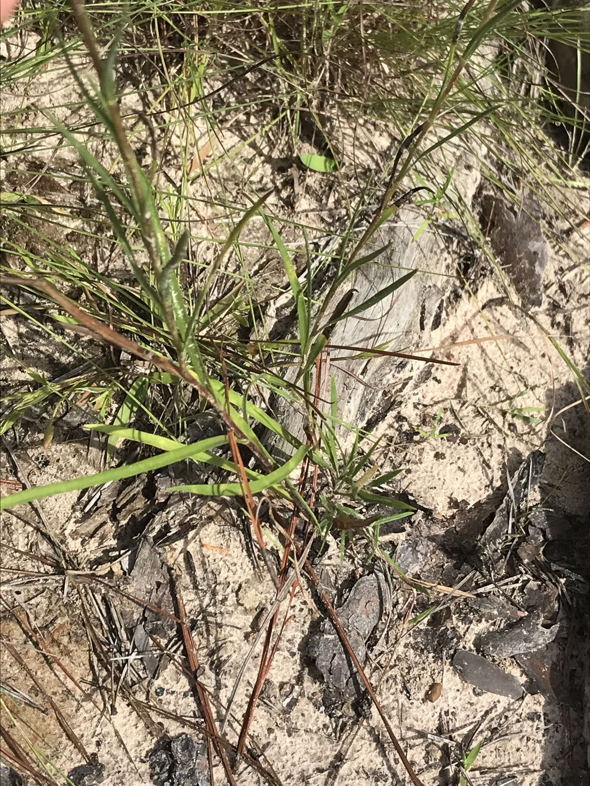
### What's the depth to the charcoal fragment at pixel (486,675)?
31.6 centimetres.

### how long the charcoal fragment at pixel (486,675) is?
Roughly 3.4 centimetres at its longest.

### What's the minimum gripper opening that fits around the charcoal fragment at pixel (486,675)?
My estimate is 1.2 centimetres.

